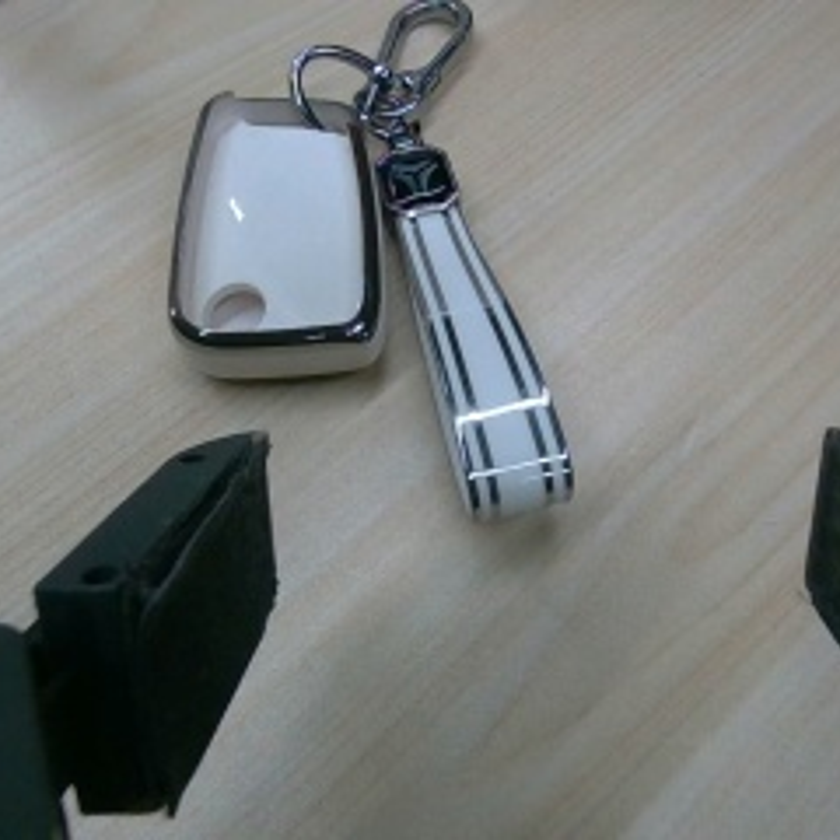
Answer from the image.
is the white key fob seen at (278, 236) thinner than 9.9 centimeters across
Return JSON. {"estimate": true}
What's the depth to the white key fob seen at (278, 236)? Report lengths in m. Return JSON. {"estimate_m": 0.15}
